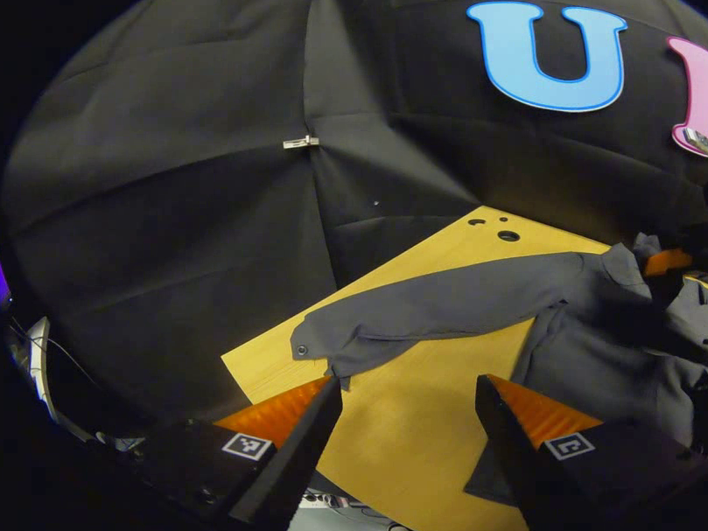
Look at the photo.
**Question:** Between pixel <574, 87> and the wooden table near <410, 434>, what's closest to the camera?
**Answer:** I'd say the wooden table near <410, 434>.

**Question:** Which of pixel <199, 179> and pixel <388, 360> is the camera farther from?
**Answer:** Probably pixel <199, 179>.

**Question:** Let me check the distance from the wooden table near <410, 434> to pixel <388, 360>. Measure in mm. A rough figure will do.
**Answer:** Somewhere around 117 millimetres.

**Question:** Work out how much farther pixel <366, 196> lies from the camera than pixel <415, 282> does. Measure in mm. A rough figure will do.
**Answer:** Estimated 322 millimetres.

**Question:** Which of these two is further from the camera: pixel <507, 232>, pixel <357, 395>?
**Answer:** Pixel <507, 232> is the farther one.

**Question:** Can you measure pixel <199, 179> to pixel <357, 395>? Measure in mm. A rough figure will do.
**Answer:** My estimate is 638 millimetres.

